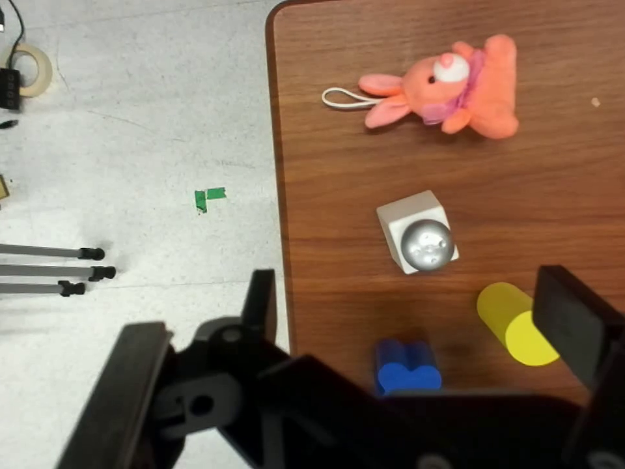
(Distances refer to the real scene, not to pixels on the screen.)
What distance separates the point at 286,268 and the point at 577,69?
8.43 inches

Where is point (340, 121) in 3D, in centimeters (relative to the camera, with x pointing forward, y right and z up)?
(29.9, 1.7, 7.1)

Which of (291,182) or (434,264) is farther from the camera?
(291,182)

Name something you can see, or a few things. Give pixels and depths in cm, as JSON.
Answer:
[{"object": "counter", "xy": [609, 195], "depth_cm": 28.7}]

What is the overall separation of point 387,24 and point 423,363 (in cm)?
20.4

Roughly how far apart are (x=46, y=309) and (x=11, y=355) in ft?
0.54

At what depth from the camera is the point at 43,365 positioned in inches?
47.87

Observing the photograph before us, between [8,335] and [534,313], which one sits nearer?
[534,313]

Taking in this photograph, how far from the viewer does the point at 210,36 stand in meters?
1.05

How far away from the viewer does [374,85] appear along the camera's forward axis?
0.28 m

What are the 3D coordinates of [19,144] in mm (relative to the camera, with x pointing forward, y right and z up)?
(1145, -696, 213)

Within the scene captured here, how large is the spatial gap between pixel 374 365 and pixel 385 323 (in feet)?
0.10

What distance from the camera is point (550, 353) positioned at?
24.1 centimetres

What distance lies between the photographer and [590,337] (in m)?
0.13

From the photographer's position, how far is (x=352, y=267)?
12.28 inches

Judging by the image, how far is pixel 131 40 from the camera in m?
1.07

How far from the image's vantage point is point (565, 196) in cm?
29.0

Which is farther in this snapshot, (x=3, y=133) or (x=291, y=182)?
(x=3, y=133)
